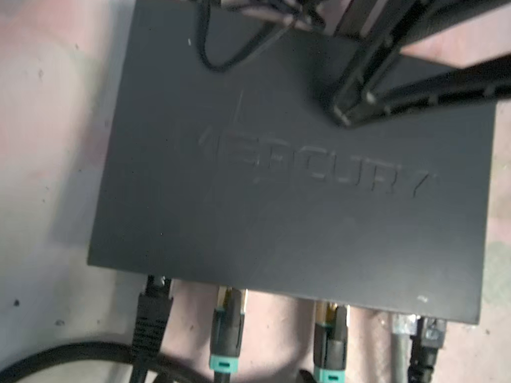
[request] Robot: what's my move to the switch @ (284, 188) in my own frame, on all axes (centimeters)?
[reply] 2.2 centimetres right, then 2.8 centimetres up, then 5.7 centimetres forward.
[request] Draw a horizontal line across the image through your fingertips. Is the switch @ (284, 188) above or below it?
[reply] Above.
